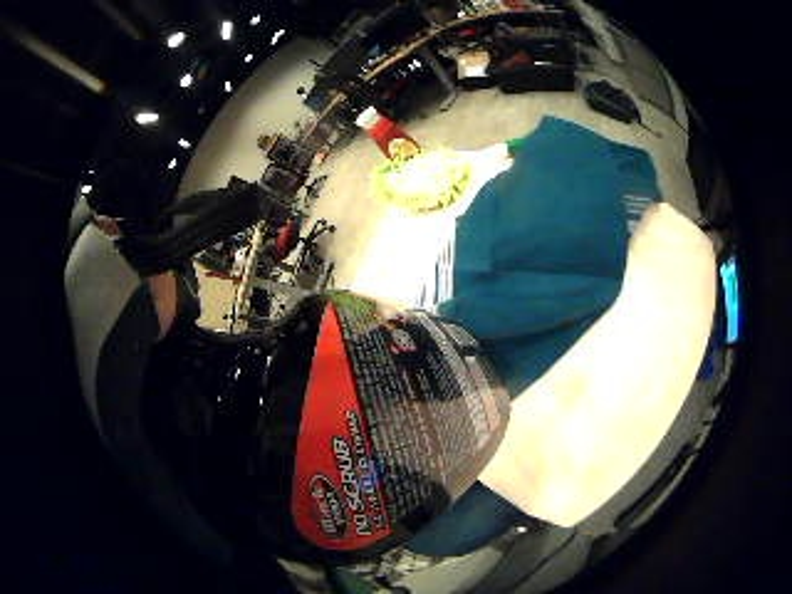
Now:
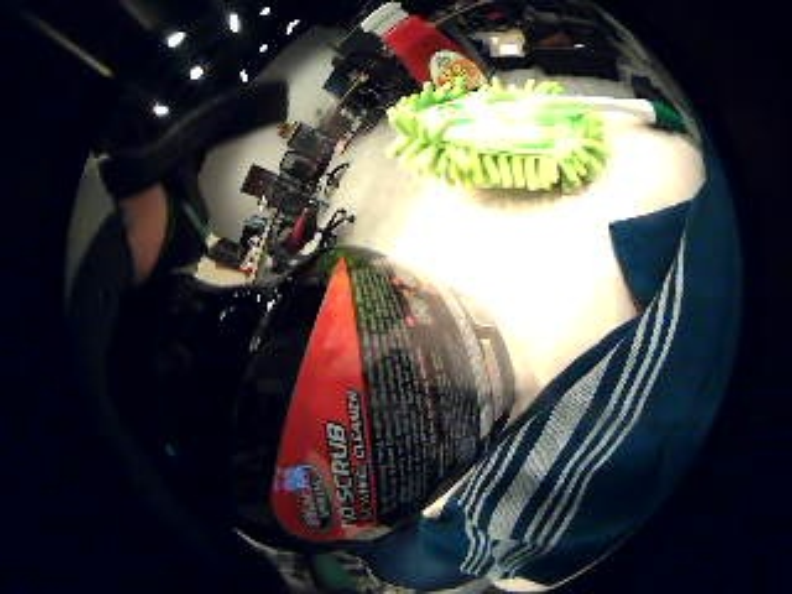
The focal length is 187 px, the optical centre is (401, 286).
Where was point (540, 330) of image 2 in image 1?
[423, 261]
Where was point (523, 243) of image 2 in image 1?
[419, 232]
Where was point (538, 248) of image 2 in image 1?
[424, 233]
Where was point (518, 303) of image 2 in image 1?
[416, 254]
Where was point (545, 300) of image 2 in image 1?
[424, 250]
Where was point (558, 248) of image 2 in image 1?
[430, 232]
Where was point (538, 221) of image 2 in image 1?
[425, 223]
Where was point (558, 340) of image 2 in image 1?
[428, 262]
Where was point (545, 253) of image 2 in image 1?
[426, 234]
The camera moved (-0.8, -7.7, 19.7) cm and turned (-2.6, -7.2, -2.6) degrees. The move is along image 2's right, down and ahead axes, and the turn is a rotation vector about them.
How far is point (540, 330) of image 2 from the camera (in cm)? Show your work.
Match in image 1: (423, 261)
Lens distortion: too large to triangulate
Depth ≈ 9.1 cm
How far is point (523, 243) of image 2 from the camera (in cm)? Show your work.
Match in image 1: (419, 232)
Lens distortion: too large to triangulate
Depth ≈ 11.2 cm
